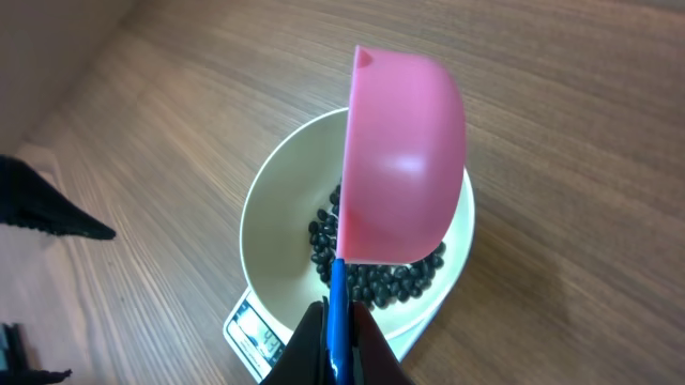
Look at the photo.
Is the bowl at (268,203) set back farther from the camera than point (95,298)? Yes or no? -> No
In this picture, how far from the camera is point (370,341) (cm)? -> I'd say 6.9 centimeters.
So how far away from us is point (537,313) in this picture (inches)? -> About 10.0 inches from the camera.
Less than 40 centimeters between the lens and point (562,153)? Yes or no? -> Yes
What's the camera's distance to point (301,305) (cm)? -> Maybe 26.0 centimeters.
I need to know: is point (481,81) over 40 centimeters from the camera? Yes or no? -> No
